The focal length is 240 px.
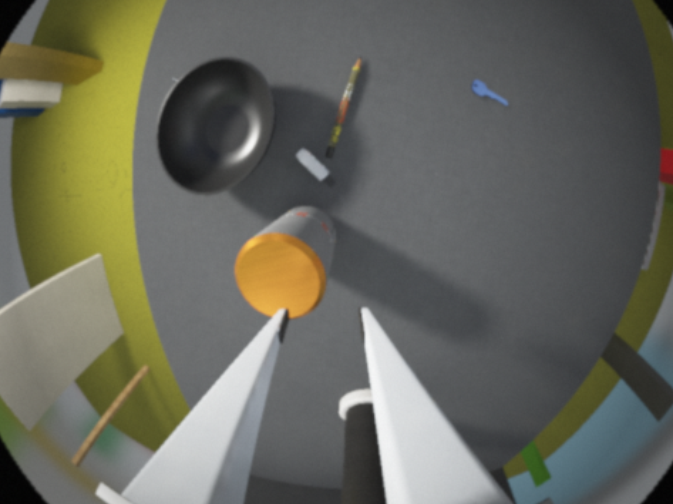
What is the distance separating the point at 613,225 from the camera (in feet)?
0.77

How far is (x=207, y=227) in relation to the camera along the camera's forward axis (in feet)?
0.92

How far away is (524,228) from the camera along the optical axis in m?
0.26

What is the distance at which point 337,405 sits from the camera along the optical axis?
1.229ft

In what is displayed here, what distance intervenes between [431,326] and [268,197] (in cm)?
26.9

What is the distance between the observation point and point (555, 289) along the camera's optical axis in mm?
282

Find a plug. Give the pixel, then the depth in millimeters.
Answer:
(315, 167), 238 millimeters

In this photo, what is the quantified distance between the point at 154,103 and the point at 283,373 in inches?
17.61

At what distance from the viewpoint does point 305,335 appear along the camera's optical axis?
0.32m

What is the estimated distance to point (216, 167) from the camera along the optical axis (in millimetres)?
246

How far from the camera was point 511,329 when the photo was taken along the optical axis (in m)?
0.31

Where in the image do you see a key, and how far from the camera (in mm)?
[483, 91], 203 mm

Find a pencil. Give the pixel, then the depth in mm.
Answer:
(343,110), 222 mm

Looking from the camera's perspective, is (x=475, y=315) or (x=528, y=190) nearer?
(x=528, y=190)

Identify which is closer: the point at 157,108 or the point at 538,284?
the point at 157,108

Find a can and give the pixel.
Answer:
(288, 264)

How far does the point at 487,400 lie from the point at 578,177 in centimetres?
44.5

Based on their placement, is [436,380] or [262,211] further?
[436,380]

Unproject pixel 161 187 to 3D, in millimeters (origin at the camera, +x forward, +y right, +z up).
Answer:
(264, -238, 85)

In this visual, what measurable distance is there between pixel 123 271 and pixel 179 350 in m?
1.32

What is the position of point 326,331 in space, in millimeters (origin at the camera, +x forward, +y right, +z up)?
(318, -14, -106)

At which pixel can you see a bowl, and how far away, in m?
(215,126), 0.234 m
